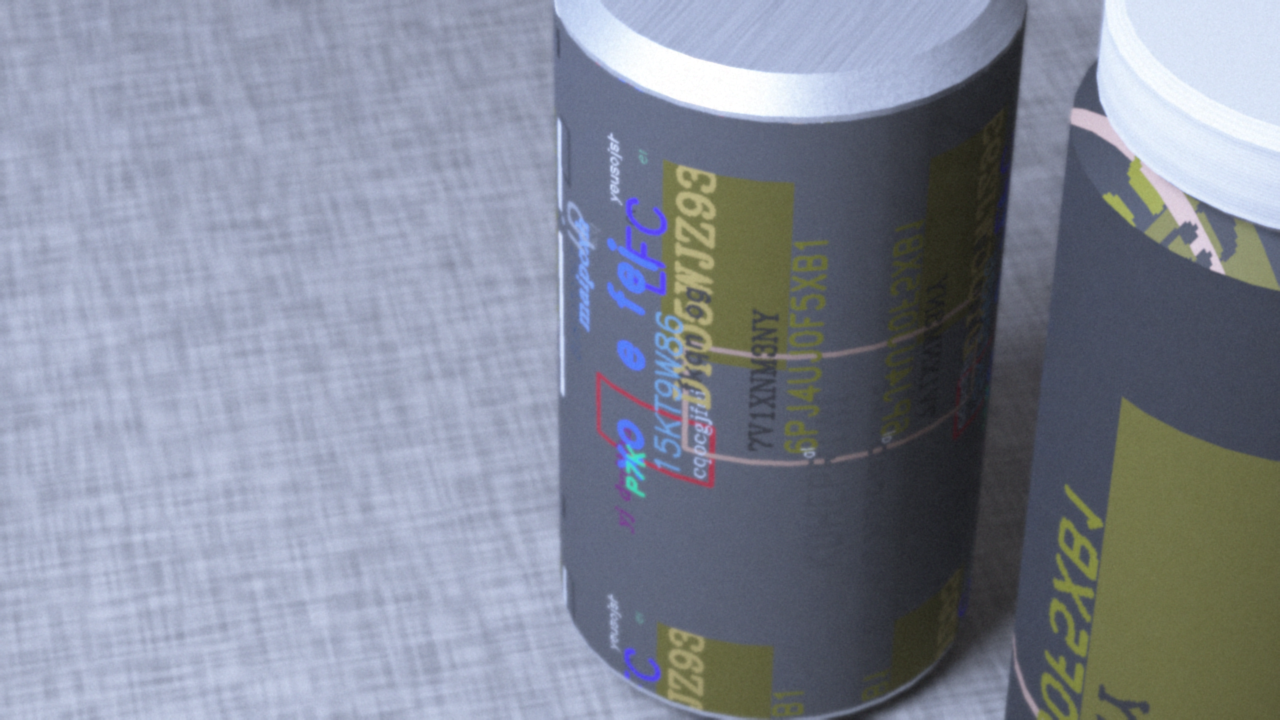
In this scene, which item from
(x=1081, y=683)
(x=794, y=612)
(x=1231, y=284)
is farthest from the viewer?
(x=794, y=612)

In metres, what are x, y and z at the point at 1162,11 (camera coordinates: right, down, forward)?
(0.065, -0.043, 0.403)

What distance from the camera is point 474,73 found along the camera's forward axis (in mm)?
641

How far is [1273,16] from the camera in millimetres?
403

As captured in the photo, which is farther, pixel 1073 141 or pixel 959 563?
pixel 959 563

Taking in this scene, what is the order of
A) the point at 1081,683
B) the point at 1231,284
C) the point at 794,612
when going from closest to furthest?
the point at 1231,284, the point at 1081,683, the point at 794,612

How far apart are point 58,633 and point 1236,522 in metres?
0.199

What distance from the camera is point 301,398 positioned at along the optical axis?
565mm

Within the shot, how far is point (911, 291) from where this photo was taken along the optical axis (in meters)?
0.452

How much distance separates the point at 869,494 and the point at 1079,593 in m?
0.041

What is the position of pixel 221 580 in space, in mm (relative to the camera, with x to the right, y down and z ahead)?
(-68, 36, 529)

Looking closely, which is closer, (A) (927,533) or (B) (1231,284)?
(B) (1231,284)

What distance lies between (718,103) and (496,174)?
0.191 metres

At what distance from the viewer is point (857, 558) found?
48.0 centimetres

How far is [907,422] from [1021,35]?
2.34 inches

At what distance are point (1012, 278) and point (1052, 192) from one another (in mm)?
28

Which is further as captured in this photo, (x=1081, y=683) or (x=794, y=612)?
(x=794, y=612)

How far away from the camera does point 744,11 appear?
1.440 feet

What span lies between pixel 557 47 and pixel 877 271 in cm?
5.4

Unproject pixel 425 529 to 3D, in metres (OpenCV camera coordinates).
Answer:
(-0.036, 0.028, 0.539)

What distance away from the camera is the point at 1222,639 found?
43.0 centimetres

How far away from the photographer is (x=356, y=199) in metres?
0.609

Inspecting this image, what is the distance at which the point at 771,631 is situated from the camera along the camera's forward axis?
48.7 cm
